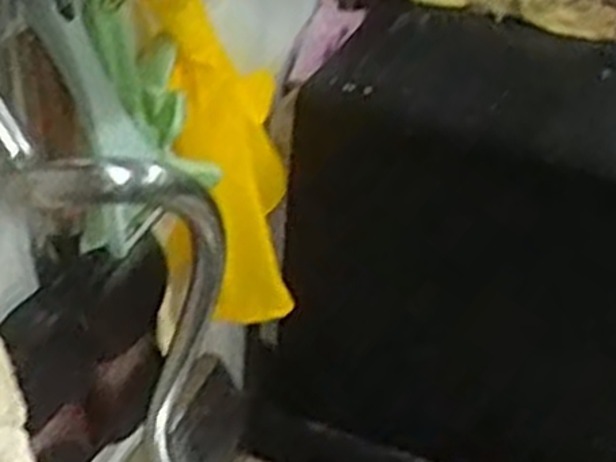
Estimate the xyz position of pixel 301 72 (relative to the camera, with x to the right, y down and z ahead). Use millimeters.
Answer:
(-6, -147, 974)

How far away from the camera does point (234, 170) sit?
0.740 meters

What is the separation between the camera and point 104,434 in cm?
71.0

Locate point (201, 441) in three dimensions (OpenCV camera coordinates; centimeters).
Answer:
(-9.2, 18.2, 89.7)

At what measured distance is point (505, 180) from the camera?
2.715ft

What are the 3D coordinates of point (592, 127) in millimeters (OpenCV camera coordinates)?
(222, -80, 815)

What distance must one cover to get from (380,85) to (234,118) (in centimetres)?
16.6

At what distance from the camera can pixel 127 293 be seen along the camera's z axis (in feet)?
2.195

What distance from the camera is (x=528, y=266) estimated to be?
87.0 cm

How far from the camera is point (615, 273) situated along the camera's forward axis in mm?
832

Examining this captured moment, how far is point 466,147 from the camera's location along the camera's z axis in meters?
0.830

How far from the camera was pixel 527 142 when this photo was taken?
0.806m

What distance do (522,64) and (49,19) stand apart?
0.487 metres

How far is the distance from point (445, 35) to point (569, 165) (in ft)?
0.703

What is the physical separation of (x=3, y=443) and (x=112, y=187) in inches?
4.77

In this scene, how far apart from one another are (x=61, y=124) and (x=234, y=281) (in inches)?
9.48

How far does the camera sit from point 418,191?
87.4cm
